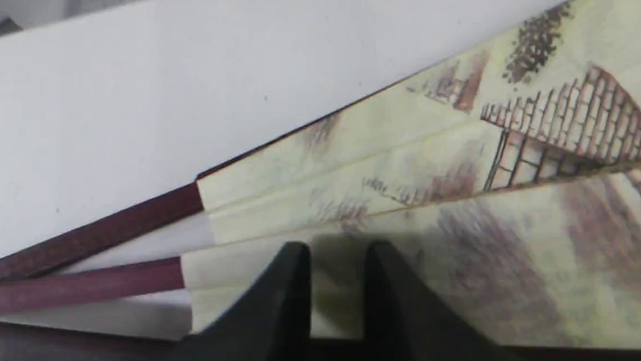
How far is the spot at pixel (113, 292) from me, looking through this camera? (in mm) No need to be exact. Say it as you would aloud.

one hundred forty-five millimetres

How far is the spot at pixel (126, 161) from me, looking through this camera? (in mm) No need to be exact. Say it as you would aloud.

one hundred sixty-three millimetres

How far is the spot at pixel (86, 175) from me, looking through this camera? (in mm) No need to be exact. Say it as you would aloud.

one hundred sixty-six millimetres

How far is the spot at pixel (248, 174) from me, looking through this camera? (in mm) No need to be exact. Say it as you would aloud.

one hundred thirty-eight millimetres

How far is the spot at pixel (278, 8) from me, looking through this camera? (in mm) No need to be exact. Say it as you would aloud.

one hundred sixty-six millimetres

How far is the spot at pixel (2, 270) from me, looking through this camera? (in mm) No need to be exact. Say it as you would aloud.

one hundred sixty-one millimetres

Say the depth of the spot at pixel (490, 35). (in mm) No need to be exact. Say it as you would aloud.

one hundred forty millimetres

